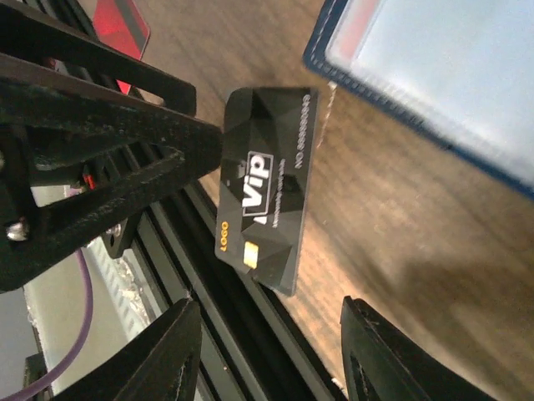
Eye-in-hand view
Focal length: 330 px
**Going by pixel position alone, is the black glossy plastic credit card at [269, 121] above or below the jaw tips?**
Above.

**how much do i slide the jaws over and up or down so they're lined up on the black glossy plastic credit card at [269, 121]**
Left by 0.1 centimeters / up by 4.4 centimeters.

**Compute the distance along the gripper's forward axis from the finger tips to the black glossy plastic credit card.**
6.6 centimeters.

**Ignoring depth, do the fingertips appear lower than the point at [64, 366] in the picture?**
No.

